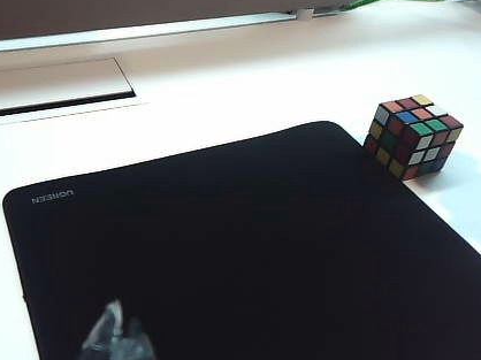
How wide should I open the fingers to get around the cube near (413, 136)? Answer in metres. 0.081
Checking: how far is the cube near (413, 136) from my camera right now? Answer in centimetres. 48.8
